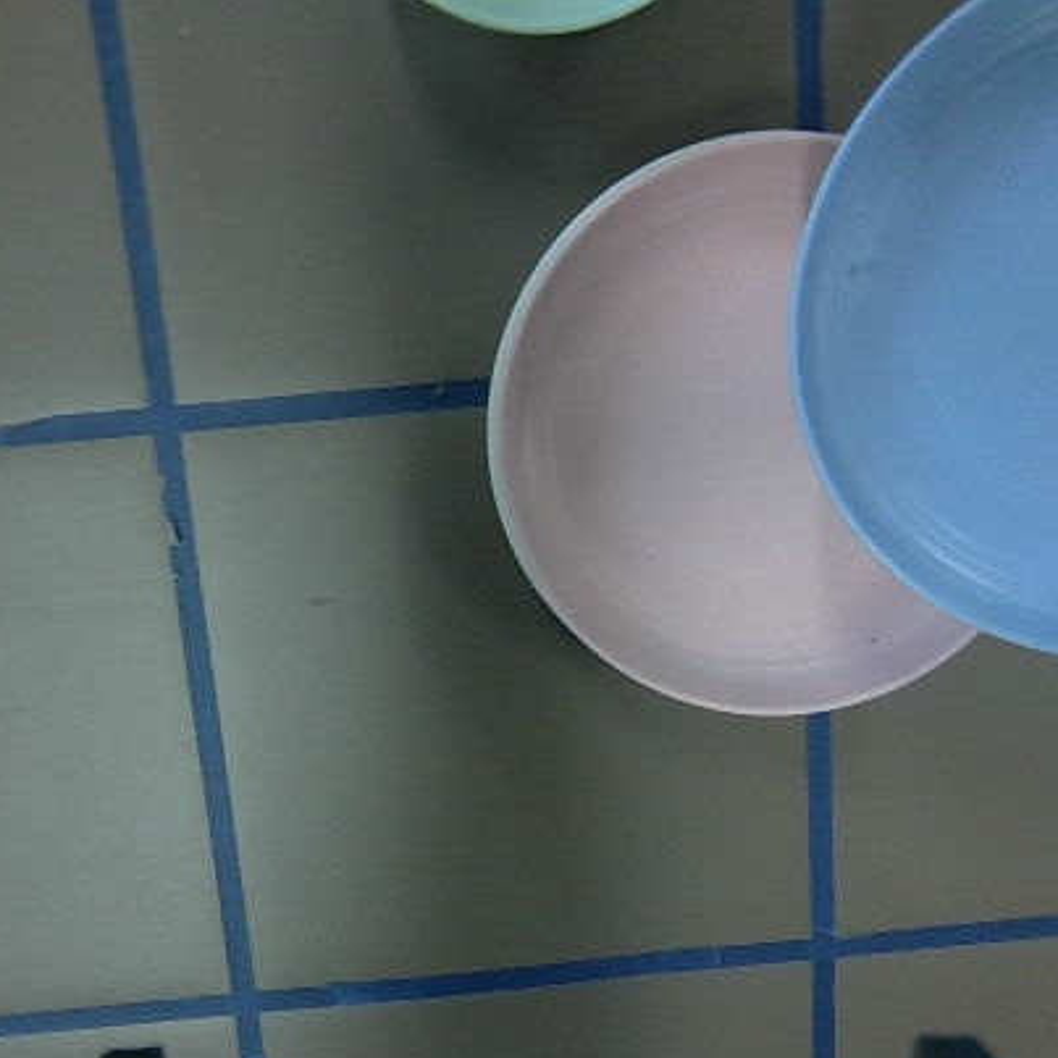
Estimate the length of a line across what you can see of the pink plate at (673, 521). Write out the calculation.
Actual size ≈ 19.9 cm
Edges: (627, 180), (775, 711)
Size in pixels = √((775 - 627)² + (711 - 180)²) = 551 px
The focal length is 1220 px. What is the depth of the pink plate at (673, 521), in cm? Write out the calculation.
Distance = focal length × actual size / size in pixels = 1220 × 19.9 / 551 = 44.1 cm
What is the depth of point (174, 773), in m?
0.481
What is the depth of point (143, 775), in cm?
48.0
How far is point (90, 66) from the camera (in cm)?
42.0
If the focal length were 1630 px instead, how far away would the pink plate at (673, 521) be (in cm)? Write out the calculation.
Distance = focal length × actual size / size in pixels = 1630 × 19.9 / 551 = 58.9 cm
